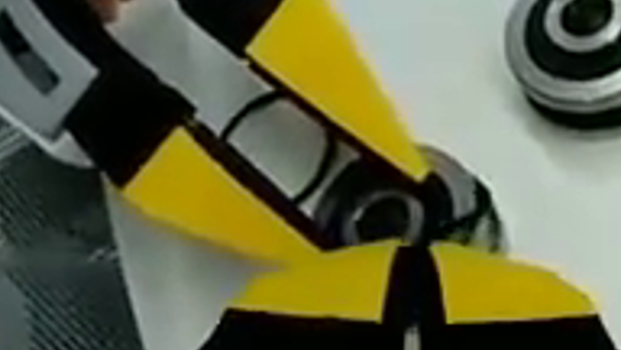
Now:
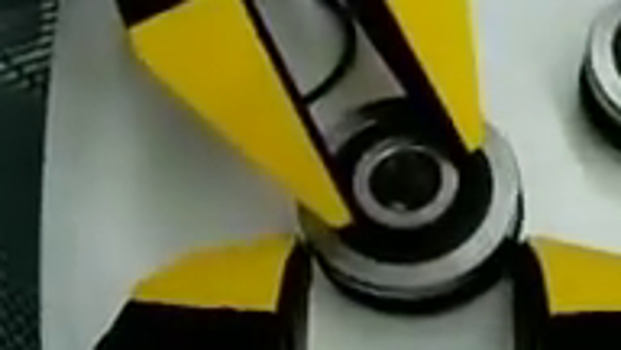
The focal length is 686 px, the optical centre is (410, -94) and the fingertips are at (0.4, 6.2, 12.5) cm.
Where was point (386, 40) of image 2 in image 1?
[324, 122]
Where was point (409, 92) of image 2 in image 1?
[361, 154]
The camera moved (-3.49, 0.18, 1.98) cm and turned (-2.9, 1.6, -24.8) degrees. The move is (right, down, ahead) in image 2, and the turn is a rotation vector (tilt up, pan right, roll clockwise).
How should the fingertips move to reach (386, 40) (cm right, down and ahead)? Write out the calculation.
Same point in image 1: (324, 122)
Lens distortion: small
With the camera's turn undone = (324, 122) rotated by (2.9, -1.6, 24.8) degrees = (231, 27)
Parallax in x = 231 - 386 = -155 px
Pixels from centre = 231 - 410 = -179 px
Depth = (focal length · move right - pixels from centre · move ahead) / parallax = (686 · (-3.49) - (-179) · 1.98) / (-155) = (-2394.14 - (-354.42)) / (-155) = -2039.72 / (-155) = 13.2 cm
Right of the camera = (x - centre x) · depth / focal length = (386 - 410) · 13.2 / 686 = -0.5 cm
Down from the camera = (y - centre y) · depth / focal length = (40 - (-94)) · 13.2 / 686 = 2.6 cm
Offset = (right, down, depth) - fingertips = (-0.5, 2.6, 13.2) - (0.4, 6.2, 12.5) = (-0.9, -3.6, 0.7) cm
Between the fingers? no
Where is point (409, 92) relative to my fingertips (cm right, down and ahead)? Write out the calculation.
Same point in image 1: (361, 154)
Lens distortion: small
With the camera's turn undone = (361, 154) rotated by (2.9, -1.6, 24.8) degrees = (252, 71)
Parallax in x = 252 - 409 = -157 px
Pixels from centre = 252 - 410 = -158 px
Depth = (focal length · move right - pixels from centre · move ahead) / parallax = (686 · (-3.49) - (-158) · 1.98) / (-157) = (-2394.14 - (-312.84)) / (-157) = -2081.3 / (-157) = 13.3 cm
Right of the camera = (x - centre x) · depth / focal length = (409 - 410) · 13.3 / 686 = 0.0 cm
Down from the camera = (y - centre y) · depth / focal length = (92 - (-94)) · 13.3 / 686 = 3.6 cm
Offset = (right, down, depth) - fingertips = (0.0, 3.6, 13.3) - (0.4, 6.2, 12.5) = (-0.4, -2.6, 0.8) cm
Between the fingers? no
